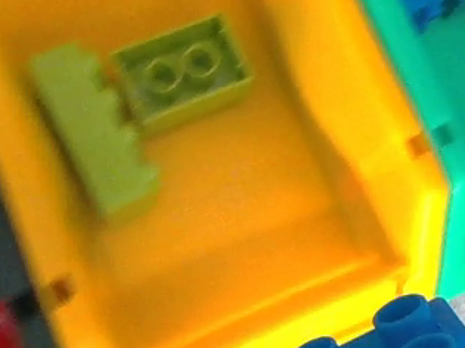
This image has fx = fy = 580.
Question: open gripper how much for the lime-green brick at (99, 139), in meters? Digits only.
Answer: 0.023

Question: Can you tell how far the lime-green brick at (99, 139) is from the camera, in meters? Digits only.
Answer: 0.207

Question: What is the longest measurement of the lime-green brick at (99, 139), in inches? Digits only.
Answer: 2.6

